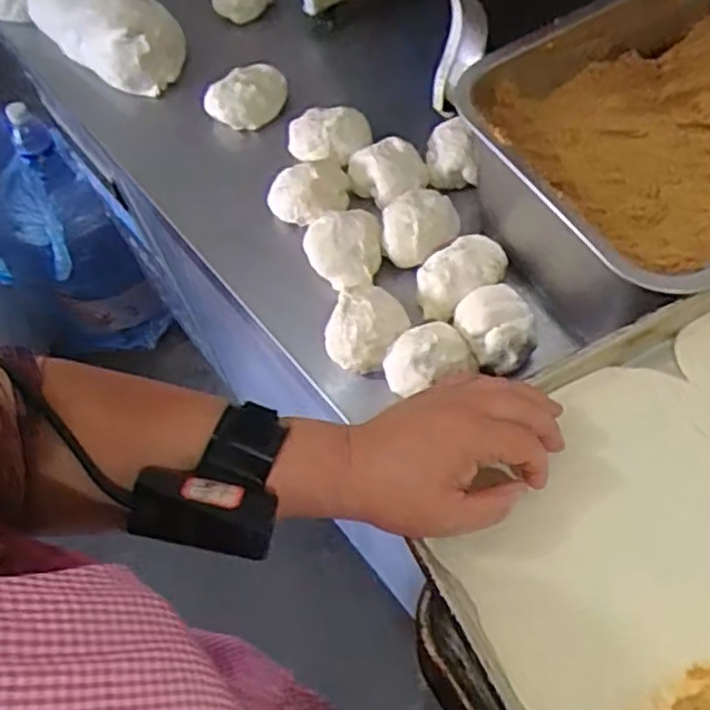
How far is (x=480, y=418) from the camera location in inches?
16.09

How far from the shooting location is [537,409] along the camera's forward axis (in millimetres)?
440

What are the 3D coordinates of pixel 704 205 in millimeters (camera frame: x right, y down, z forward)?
(272, -116, 576)

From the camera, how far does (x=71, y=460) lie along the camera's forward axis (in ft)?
1.261

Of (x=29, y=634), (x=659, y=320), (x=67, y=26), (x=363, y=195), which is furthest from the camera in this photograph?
(x=67, y=26)

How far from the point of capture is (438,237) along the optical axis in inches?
26.37

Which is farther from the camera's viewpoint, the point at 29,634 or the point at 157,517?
the point at 157,517

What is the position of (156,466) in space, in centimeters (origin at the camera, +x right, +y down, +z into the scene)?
(-10.3, 5.9, 39.4)

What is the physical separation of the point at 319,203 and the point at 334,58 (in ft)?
0.787

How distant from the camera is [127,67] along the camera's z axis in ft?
2.647

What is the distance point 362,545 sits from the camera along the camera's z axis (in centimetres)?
113.3

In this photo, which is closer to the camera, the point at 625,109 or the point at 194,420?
the point at 194,420

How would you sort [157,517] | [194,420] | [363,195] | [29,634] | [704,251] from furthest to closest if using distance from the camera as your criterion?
[363,195] > [704,251] > [194,420] > [157,517] > [29,634]

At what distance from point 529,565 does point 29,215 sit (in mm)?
1137

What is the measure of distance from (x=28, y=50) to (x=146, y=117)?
195 mm

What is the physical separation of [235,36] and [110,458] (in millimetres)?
647

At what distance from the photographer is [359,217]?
0.688 metres

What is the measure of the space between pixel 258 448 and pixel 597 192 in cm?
36.0

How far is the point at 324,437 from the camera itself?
413 mm

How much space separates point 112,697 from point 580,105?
1.931 ft

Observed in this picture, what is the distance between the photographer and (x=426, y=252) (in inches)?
26.48

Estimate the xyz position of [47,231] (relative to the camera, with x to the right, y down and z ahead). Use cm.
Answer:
(-51.2, -20.5, 128.3)

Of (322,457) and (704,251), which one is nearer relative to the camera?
(322,457)
